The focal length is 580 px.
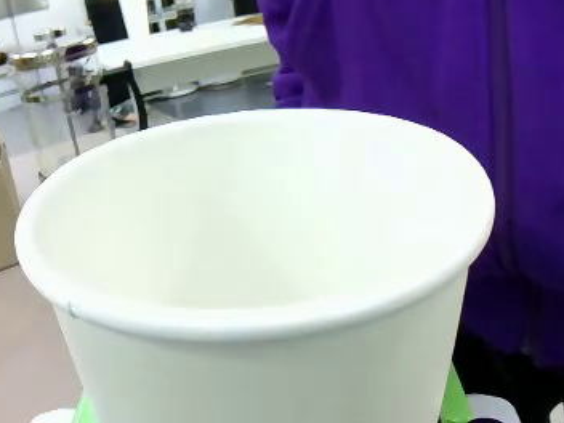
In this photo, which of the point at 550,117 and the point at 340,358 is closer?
the point at 340,358

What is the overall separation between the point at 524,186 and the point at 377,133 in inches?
5.66

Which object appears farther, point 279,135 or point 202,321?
point 279,135

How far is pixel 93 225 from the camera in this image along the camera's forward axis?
114mm

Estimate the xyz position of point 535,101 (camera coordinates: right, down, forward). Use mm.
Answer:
(107, -45, 226)

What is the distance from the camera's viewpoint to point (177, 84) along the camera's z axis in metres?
1.54

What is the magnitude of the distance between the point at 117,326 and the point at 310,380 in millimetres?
25

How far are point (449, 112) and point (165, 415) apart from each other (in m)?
0.21

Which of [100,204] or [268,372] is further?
[100,204]

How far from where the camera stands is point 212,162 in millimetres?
136

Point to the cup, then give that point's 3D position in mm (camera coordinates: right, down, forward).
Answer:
[257,290], at (-6, 19, 141)

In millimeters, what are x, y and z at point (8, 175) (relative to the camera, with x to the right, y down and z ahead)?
(-234, -31, 463)

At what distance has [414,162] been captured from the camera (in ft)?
0.38

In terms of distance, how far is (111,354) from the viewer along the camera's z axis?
0.249 feet

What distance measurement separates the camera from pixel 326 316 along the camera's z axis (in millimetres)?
68

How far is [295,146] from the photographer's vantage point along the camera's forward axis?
0.14 meters

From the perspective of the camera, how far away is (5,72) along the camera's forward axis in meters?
1.73

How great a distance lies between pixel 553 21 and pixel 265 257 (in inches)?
6.36
